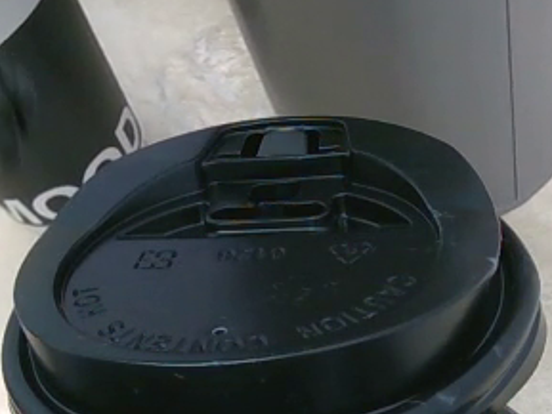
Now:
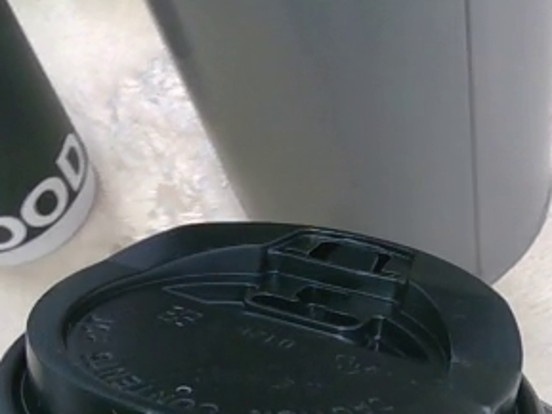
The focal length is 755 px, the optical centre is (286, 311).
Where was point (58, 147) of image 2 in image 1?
[116, 119]
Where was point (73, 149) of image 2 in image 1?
[128, 122]
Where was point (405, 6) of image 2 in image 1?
out of view
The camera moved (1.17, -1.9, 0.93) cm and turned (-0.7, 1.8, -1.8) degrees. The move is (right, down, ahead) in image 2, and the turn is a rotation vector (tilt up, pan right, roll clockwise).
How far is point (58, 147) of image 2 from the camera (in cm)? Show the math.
Match in image 1: (116, 119)
Lens distortion: small
Without the rotation = (116, 119) rotated by (0.7, -1.8, 1.8) degrees = (97, 102)
Parallax in y = 102 - 147 = -45 px
Pixels from centre = 102 - 311 = -209 px
Depth = (focal length · move down - pixels from centre · move ahead) / parallax = (755 · (-1.9) - (-209) · 0.93) / (-45) = (-1434.5 - (-194.37)) / (-45) = -1240.13 / (-45) = 27.6 cm
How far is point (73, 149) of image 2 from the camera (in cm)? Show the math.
Match in image 1: (128, 122)
Lens distortion: small
Without the rotation = (128, 122) rotated by (0.7, -1.8, 1.8) degrees = (109, 106)
Parallax in y = 106 - 149 = -43 px
Pixels from centre = 106 - 311 = -205 px
Depth = (focal length · move down - pixels from centre · move ahead) / parallax = (755 · (-1.9) - (-205) · 0.93) / (-43) = (-1434.5 - (-190.65)) / (-43) = -1243.85 / (-43) = 28.9 cm
